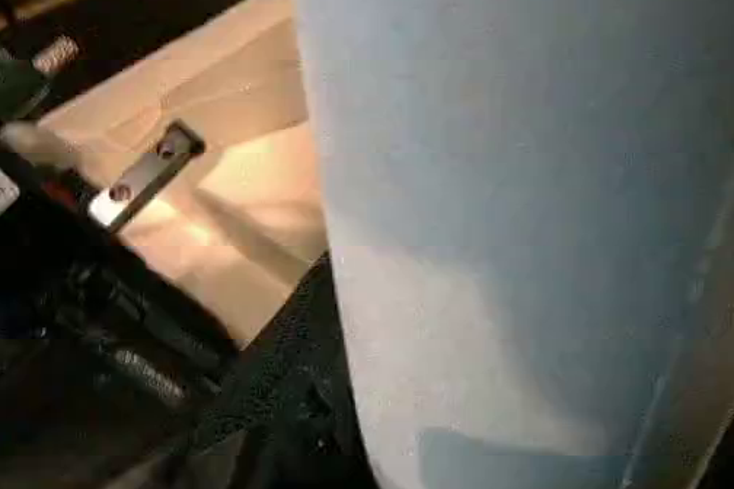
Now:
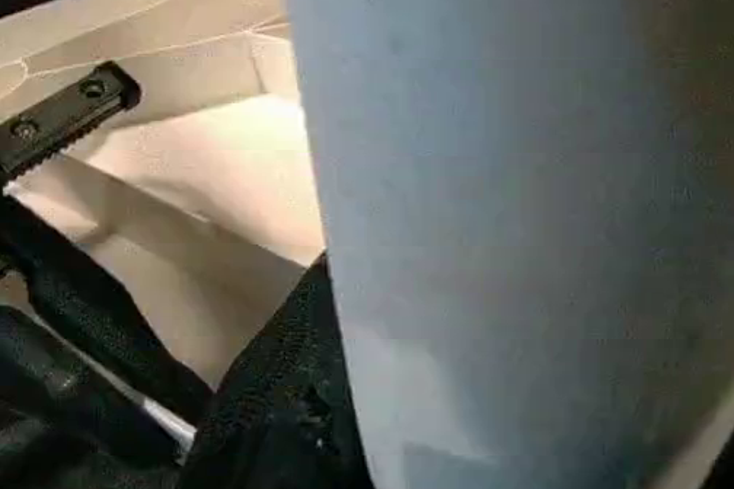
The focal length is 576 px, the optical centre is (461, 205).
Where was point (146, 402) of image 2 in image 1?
hidden
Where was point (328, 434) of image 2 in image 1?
on the gripper
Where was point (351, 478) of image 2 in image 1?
on the gripper
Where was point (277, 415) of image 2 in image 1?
on the gripper
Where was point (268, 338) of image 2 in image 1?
on the gripper
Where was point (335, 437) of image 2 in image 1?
on the gripper
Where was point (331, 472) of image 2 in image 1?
on the gripper
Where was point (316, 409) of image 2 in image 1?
on the gripper
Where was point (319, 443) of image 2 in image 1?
on the gripper
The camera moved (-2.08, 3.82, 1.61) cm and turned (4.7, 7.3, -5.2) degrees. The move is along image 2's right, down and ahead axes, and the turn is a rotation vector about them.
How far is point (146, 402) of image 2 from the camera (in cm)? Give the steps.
Same point in image 1: hidden, so can't triangulate
Estimated depth: about 15.3 cm
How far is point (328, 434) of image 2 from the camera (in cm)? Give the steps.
Same point in image 1: it moves with the camera, so can't triangulate
Estimated depth: about 6.9 cm
